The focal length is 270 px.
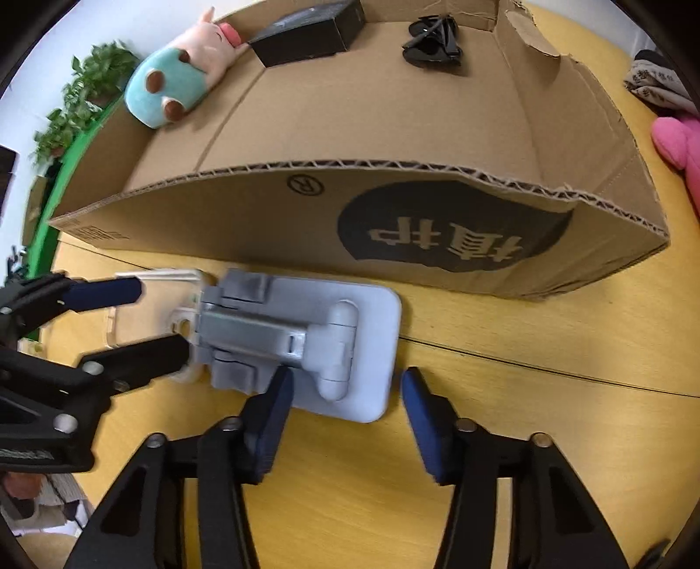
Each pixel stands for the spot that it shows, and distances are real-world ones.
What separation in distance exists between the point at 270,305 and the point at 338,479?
98 mm

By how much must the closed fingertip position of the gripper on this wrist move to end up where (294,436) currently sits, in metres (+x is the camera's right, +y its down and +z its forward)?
(-0.029, 0.035, 0.000)

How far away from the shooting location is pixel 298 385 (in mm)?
123

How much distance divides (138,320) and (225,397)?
11.5 centimetres

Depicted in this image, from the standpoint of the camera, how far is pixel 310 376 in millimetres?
122

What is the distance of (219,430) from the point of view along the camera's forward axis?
7.2cm

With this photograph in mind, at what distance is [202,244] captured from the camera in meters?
0.14

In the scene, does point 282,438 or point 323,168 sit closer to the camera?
point 323,168

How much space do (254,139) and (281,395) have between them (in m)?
0.19

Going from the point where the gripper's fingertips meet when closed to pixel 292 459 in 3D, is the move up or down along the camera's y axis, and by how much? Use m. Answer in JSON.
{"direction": "down", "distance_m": 0.049}

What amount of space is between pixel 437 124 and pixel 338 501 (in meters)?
0.24

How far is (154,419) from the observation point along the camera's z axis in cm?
15.5

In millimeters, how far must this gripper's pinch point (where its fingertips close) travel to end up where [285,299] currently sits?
49

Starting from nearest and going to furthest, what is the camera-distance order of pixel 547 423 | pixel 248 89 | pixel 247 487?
pixel 547 423 → pixel 247 487 → pixel 248 89

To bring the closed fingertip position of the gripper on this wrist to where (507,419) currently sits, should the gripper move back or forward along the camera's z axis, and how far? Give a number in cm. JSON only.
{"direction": "back", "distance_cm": 2.3}

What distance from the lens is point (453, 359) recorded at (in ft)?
0.39

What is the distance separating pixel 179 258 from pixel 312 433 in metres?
0.16

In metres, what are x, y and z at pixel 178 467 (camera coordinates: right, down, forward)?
(-0.053, 0.052, 0.060)

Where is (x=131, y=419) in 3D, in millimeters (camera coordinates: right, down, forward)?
(-190, 103, 162)

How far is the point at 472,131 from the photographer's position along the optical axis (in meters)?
0.14

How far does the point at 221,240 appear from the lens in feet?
0.40

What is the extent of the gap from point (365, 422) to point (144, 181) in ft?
1.05

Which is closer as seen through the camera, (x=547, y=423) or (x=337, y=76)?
(x=547, y=423)

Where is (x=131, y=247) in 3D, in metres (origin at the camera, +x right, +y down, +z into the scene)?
(-0.194, -0.049, 0.181)

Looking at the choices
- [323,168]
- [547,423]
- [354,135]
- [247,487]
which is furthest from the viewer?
[354,135]

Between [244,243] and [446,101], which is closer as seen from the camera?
[244,243]

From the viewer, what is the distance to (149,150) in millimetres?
235
